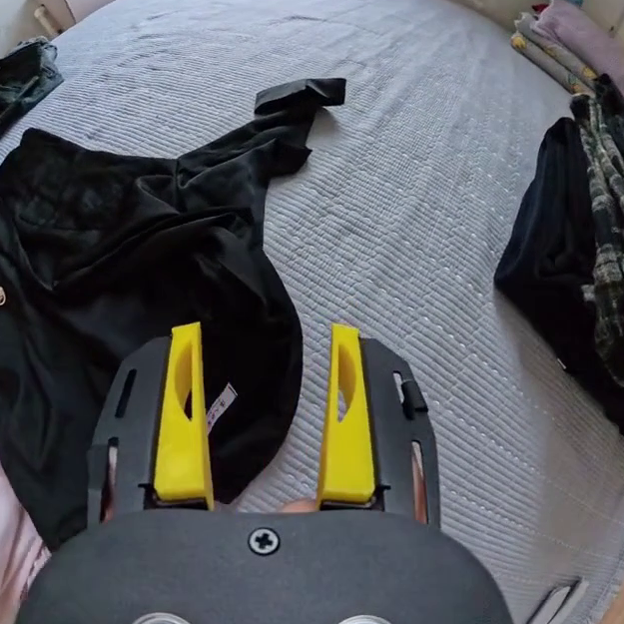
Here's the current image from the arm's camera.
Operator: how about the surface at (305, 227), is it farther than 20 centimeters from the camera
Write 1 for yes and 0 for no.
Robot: 1
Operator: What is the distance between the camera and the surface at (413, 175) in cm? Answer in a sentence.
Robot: It's 34.2 centimeters away.
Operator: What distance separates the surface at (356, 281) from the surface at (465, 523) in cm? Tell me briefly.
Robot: Close to 29.6 centimeters.
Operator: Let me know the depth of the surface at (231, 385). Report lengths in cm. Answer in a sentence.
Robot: I'd estimate 22.8 centimeters.
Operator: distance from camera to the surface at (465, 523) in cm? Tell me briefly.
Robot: Estimated at 23.3 centimeters.
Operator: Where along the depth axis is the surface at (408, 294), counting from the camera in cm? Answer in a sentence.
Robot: It's roughly 29.3 centimeters from the lens.
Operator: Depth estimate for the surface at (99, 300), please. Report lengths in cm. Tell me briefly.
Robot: About 24.0 centimeters from the camera.
